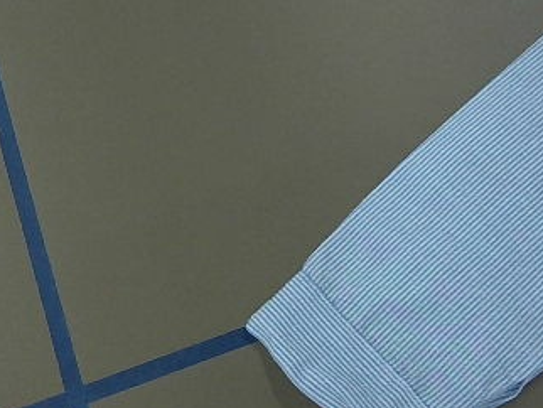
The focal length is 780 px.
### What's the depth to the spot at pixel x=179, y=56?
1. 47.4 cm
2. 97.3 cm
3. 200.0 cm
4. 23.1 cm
1.

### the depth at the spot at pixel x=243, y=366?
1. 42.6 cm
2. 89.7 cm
1.

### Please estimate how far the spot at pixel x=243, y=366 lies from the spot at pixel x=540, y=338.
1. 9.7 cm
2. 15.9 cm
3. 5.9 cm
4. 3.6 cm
2.

